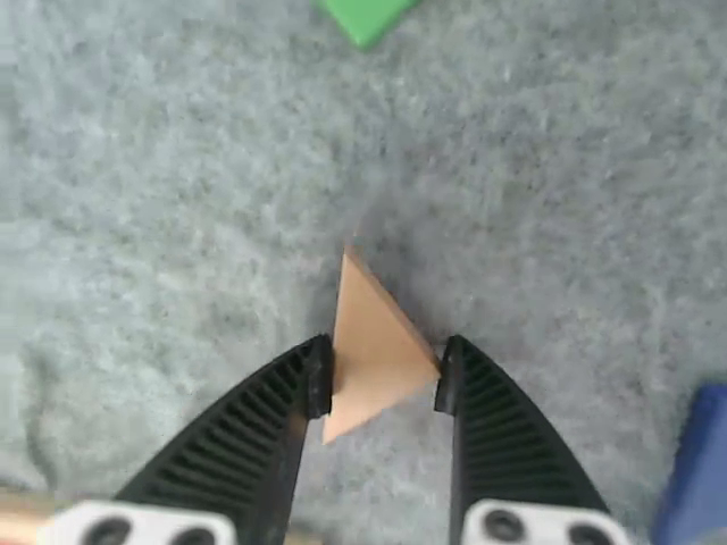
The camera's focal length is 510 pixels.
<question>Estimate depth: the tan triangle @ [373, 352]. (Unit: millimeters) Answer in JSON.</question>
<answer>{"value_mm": 116}</answer>
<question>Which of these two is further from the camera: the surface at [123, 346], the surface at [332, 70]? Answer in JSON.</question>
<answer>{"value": "surface at [123, 346]"}</answer>
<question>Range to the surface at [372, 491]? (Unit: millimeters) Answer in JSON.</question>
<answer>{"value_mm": 139}</answer>
